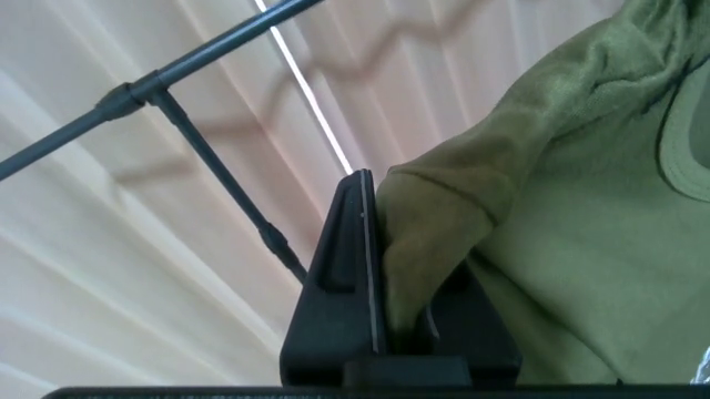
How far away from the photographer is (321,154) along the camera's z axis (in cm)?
73.8

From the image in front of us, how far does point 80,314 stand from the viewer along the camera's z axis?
846 mm

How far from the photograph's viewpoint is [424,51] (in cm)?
67.8

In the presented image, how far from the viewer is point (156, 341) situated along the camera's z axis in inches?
37.74

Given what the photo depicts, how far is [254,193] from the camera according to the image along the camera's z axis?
30.23 inches

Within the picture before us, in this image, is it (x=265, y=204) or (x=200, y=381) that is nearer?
(x=265, y=204)

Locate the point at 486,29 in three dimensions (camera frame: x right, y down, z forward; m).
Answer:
(0.252, -0.314, 0.681)

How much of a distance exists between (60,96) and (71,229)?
0.283 metres

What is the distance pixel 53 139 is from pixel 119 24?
200 millimetres

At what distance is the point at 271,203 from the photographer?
0.802m

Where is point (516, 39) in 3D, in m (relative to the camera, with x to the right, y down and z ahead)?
(0.319, -0.305, 0.703)

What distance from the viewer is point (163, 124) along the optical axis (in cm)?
68.7

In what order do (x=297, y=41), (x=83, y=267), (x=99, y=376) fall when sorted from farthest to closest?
(x=99, y=376), (x=83, y=267), (x=297, y=41)

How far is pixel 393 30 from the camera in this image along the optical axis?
0.644 meters

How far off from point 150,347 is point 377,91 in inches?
35.00

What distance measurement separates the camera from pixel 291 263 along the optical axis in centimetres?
65.3

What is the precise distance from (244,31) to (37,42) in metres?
0.353

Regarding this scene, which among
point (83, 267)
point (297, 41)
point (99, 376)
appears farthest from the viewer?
point (99, 376)

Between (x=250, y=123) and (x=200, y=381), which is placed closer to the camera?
(x=250, y=123)

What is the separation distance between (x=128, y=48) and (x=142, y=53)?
0.79 inches

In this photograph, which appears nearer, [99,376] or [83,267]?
[83,267]

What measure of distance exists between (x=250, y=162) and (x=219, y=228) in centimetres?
18.4

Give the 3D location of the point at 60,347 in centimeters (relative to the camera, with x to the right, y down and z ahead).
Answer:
(-72.4, 37.8, 89.0)
